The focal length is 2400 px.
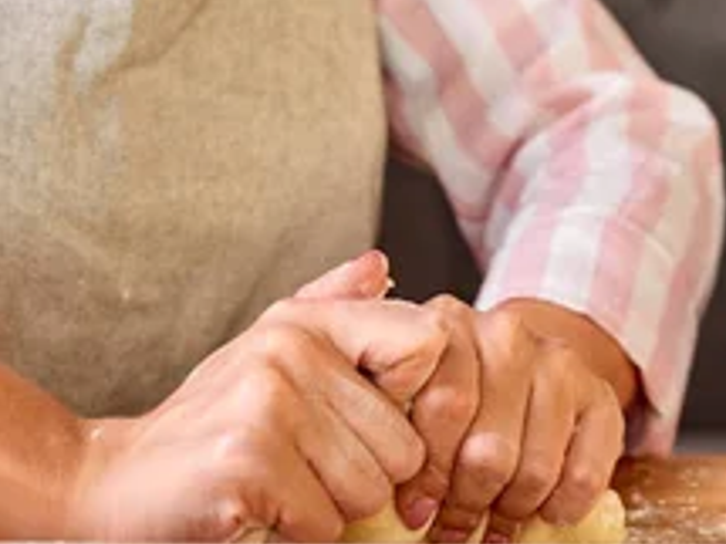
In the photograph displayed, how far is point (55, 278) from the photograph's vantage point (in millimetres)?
1488

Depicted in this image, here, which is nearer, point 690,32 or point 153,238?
point 153,238

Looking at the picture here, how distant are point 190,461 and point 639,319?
0.42 metres

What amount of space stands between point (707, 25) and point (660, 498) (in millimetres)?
3314

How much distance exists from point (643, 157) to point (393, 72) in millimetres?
217

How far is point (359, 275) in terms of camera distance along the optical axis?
1295mm

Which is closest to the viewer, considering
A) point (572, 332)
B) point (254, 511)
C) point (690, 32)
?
point (254, 511)

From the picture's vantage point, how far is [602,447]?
4.17 feet

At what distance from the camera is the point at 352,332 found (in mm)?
1224

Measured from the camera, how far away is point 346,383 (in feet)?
3.93

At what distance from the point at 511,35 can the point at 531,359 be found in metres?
0.45

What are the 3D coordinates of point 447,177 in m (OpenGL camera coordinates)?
(0.06, 0.07, -1.72)

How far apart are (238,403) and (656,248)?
0.43 m

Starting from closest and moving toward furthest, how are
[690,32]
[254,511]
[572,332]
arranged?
[254,511], [572,332], [690,32]

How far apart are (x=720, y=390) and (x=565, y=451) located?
11.1ft

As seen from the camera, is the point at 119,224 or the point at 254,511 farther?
the point at 119,224

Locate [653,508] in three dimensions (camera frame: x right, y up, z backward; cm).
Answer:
(17, -13, -136)

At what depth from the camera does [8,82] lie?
4.75ft

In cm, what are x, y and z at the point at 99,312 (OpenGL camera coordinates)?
(-16, -3, -151)

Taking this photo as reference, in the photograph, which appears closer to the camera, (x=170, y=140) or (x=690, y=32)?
(x=170, y=140)

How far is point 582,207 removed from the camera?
1.52m

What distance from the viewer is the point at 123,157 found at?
4.87 feet

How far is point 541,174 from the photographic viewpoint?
1.62 m
